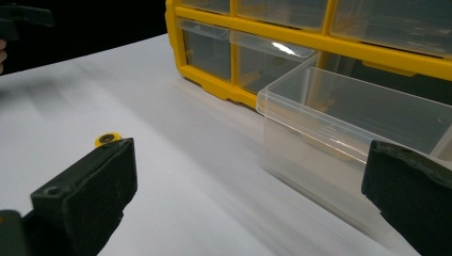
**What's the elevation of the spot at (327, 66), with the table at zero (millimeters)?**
Its height is 91 millimetres.

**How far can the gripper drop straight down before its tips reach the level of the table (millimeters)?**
I'd estimate 113 millimetres.

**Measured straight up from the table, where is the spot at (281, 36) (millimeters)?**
Its height is 111 millimetres.

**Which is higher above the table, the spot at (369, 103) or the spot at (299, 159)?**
It's the spot at (369, 103).

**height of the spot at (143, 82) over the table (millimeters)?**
It's 0 millimetres up.

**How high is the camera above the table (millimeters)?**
It's 187 millimetres up.

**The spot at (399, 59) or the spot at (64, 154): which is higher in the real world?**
It's the spot at (399, 59).

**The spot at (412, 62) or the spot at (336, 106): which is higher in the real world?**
The spot at (412, 62) is higher.

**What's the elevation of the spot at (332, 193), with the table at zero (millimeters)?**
It's 35 millimetres up.

